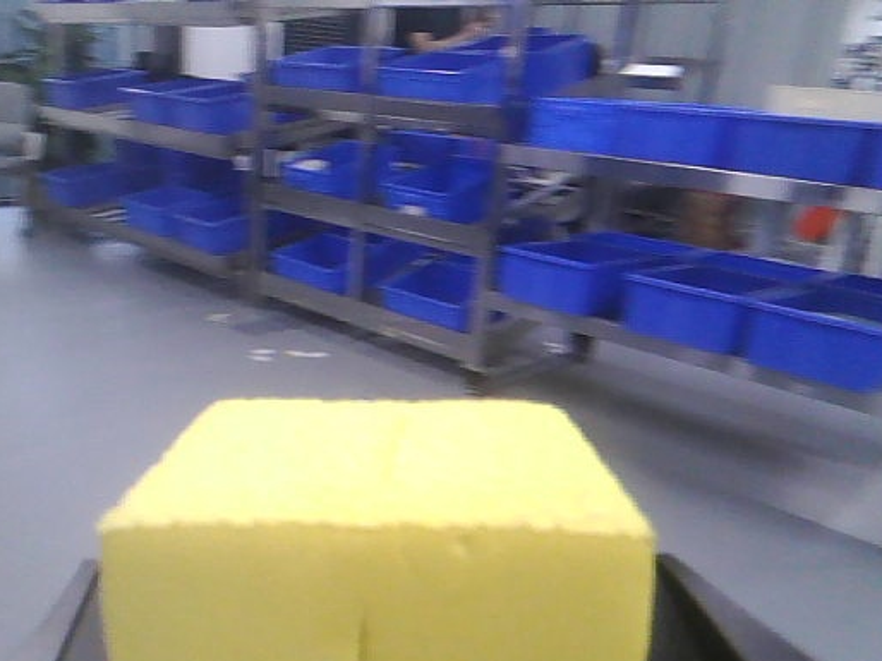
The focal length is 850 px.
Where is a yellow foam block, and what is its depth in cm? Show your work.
Location: (378, 603)
Edges: (102, 611), (651, 611)
Apparent span = 651 - 102 = 549 px
Physical span ~ 5.4 cm
Depth = focal length * physical span / apparent span = 850 * 5.4 / 549 = 8.4 cm
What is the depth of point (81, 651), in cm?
9.8
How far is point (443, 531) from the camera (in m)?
0.082
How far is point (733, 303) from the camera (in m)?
2.150
